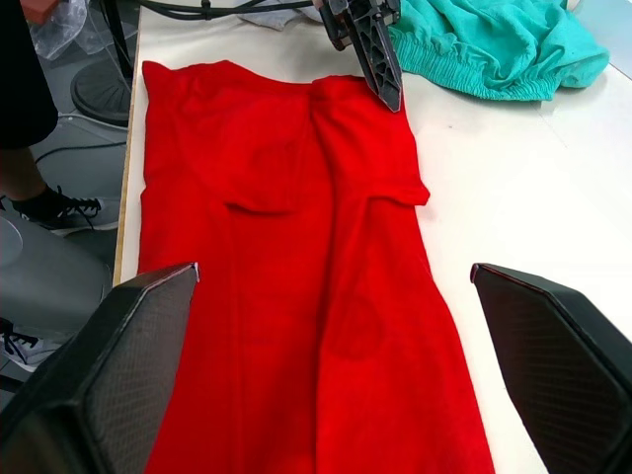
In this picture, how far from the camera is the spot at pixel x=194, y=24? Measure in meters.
0.381

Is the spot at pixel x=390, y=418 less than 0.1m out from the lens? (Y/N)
N.

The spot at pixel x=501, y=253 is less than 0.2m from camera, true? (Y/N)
N.

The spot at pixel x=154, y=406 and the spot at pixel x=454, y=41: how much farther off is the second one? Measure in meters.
0.297

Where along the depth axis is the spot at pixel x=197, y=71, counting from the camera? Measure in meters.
0.323

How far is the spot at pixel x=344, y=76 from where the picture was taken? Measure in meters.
0.336

